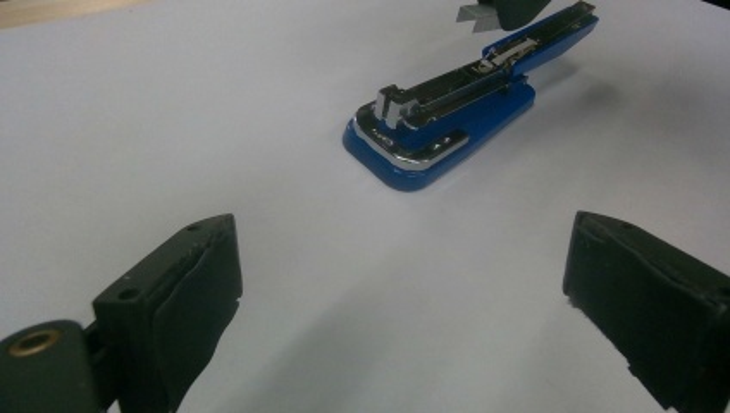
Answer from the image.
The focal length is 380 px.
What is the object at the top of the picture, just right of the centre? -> It is a blue stapler that has been opened up.
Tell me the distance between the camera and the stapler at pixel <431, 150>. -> about 196 millimeters
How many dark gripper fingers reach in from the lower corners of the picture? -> Two fingers.
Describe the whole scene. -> An open blue stapler with shiny metal parts rests on a plain white surface. Two dark gripper fingers reach in from the lower left and lower right. A bit of light wood shows in the top left corner.
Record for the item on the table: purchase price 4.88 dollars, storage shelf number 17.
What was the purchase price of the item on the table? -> The purchase price was 4.88 dollars.
